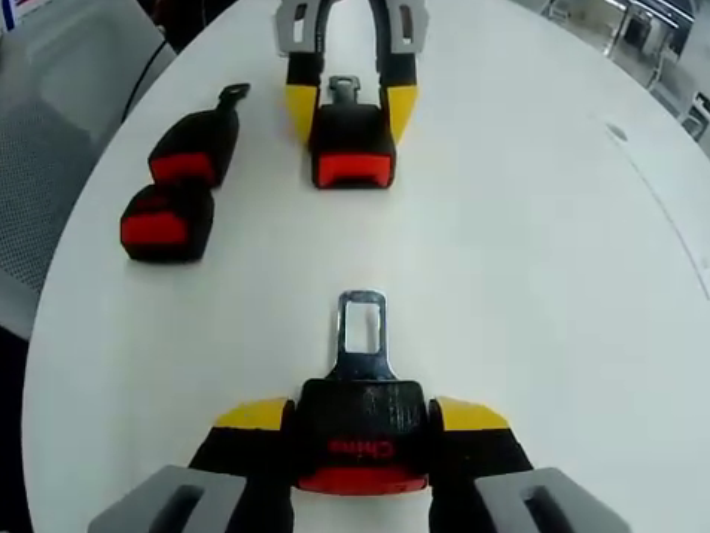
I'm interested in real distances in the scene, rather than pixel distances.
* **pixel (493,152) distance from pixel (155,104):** 354 mm
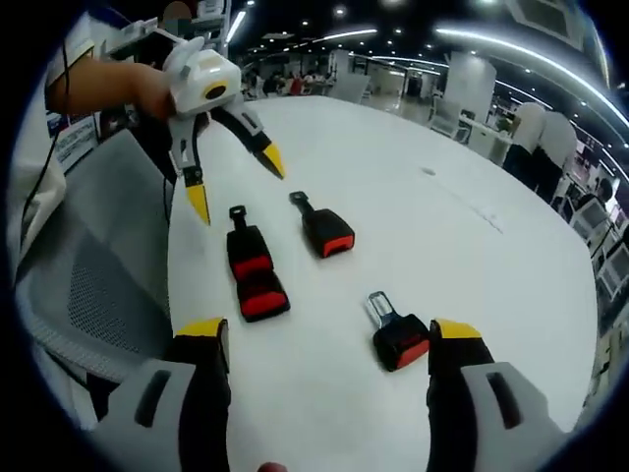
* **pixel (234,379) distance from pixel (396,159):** 626 mm
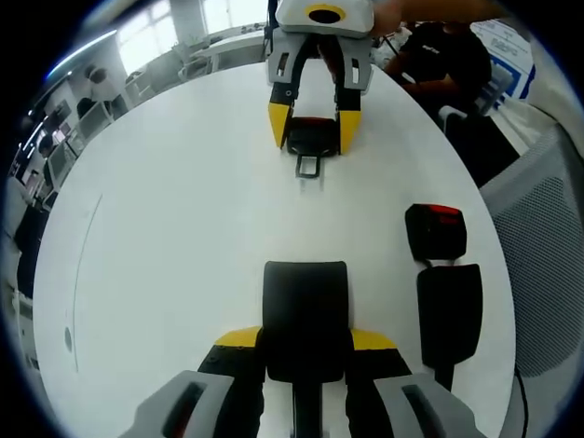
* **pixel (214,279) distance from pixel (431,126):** 363 mm
